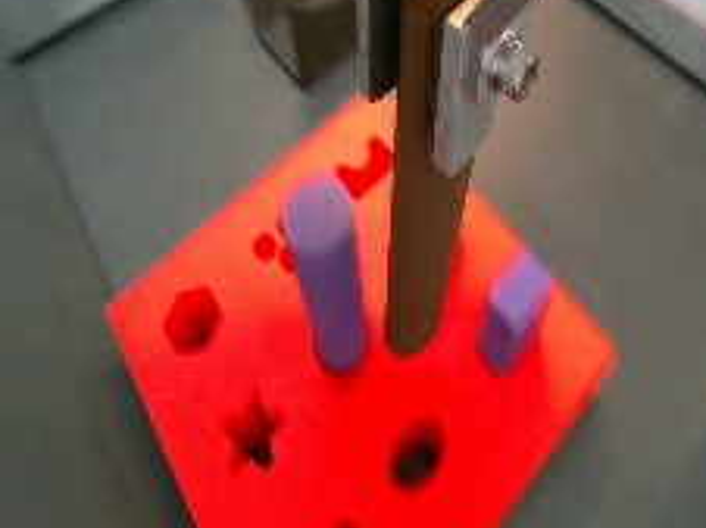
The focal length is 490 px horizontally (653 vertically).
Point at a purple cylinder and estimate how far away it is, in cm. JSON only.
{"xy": [317, 220], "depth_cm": 22.0}
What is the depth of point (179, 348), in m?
0.315
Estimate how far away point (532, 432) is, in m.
0.275
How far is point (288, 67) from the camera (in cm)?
47.6
